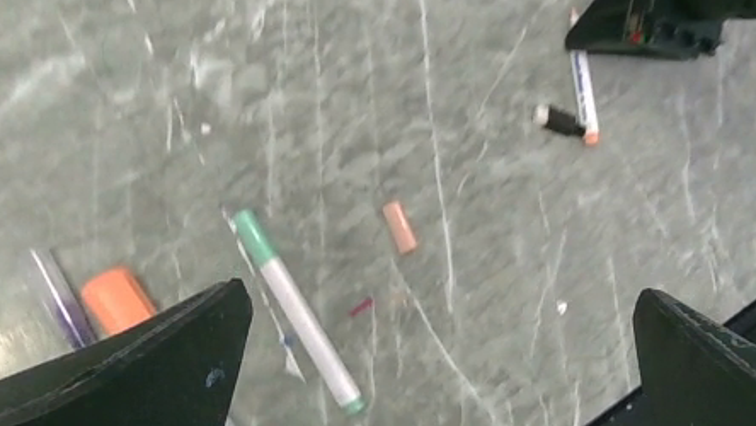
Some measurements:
What is the projected distance from the fingertips to the white pen at (339,380) along the approach direction? In cm, please. A rough figure will do. Answer in JSON.
=> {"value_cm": 8}
How much does the wrist need to advance for the fingertips to be even with the green cap at (249,230)? In cm, please. A rough figure will do. Answer in JSON.
=> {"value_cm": 14}
left or right of the gripper, the white pen at (339,380)? Answer in JSON.
=> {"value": "left"}
For alignment with the green cap at (249,230), would you move the gripper left or right? Answer in JSON.
=> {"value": "left"}
